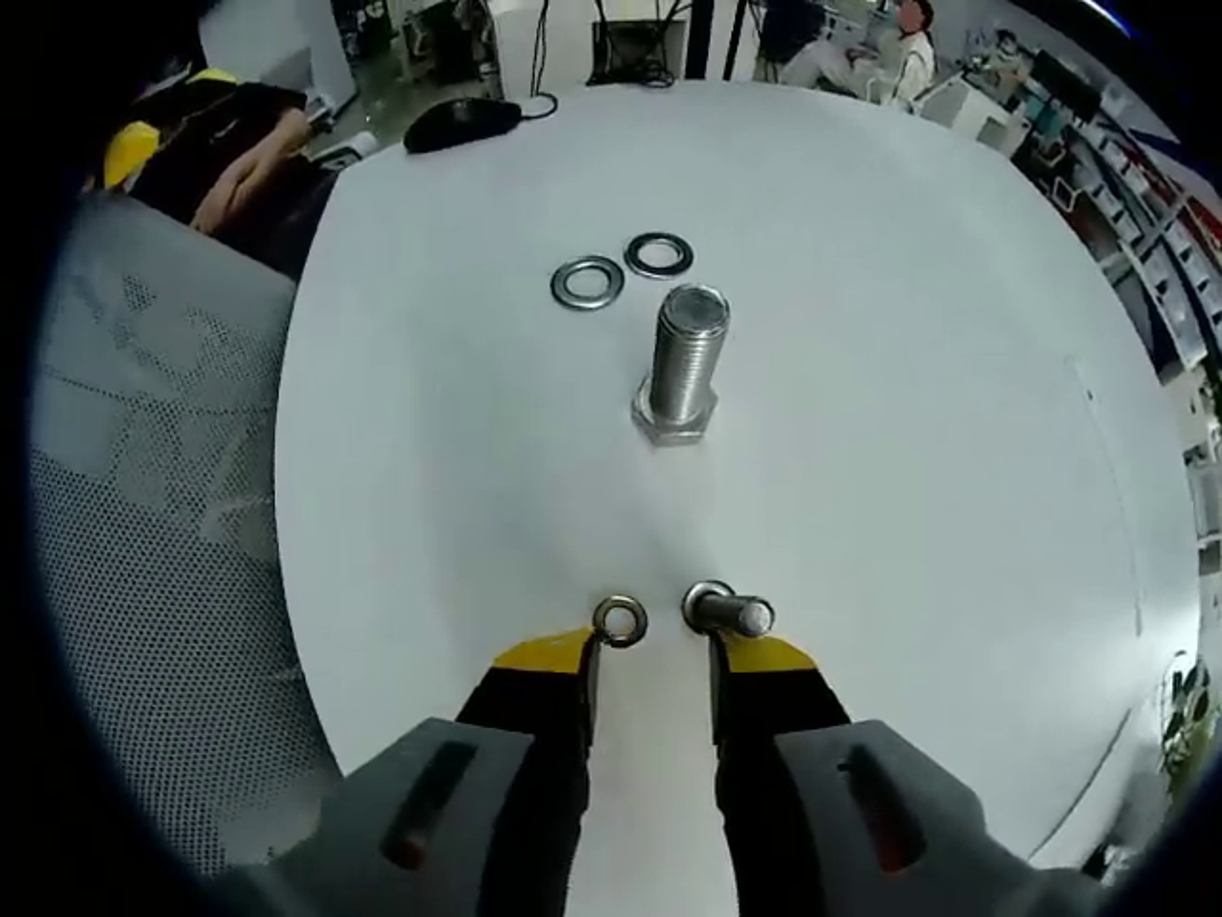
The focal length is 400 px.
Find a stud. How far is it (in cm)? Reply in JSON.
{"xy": [682, 363], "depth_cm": 11.0}
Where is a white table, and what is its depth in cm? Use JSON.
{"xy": [917, 383], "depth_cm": 16.8}
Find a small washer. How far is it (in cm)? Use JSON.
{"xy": [619, 619], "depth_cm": 13.1}
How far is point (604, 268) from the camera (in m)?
0.183
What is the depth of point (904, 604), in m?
0.132
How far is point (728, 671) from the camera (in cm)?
8.3
